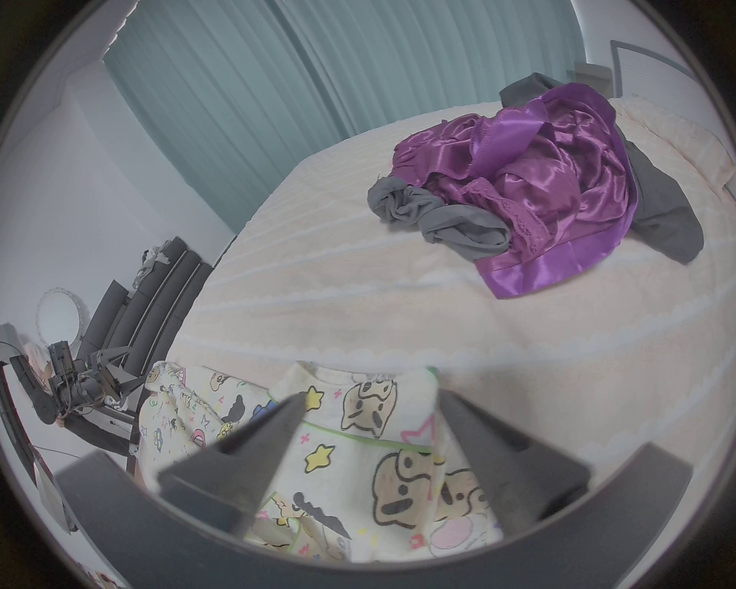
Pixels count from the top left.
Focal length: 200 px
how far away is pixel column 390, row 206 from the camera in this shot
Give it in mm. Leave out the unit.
205
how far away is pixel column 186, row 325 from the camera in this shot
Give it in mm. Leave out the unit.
379
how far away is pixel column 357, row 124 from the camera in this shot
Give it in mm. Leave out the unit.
1026
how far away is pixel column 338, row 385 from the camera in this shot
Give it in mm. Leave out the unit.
151
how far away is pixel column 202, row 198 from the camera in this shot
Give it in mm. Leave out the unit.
1503
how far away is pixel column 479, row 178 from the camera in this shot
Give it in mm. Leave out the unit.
142
